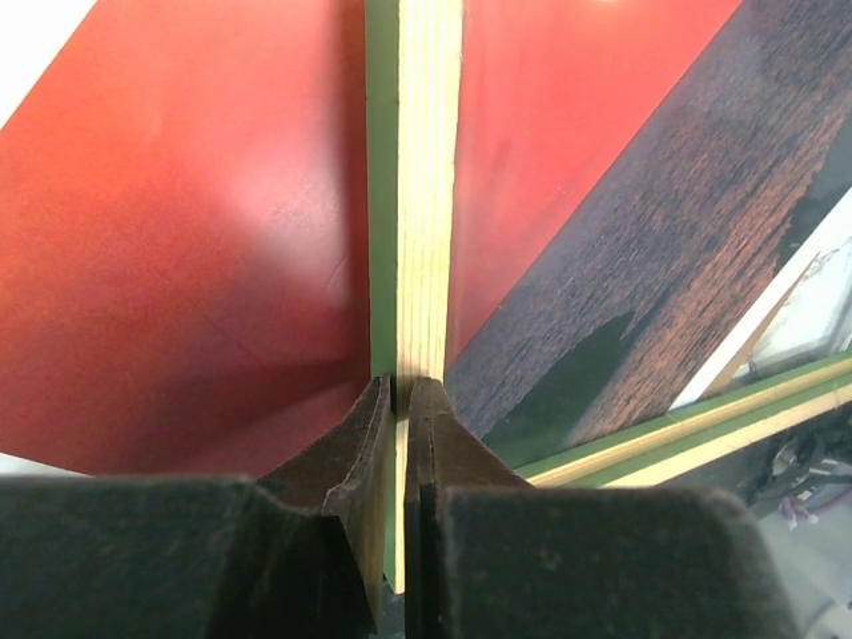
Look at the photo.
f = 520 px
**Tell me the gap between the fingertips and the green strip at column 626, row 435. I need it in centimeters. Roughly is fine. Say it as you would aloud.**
Fourteen centimetres.

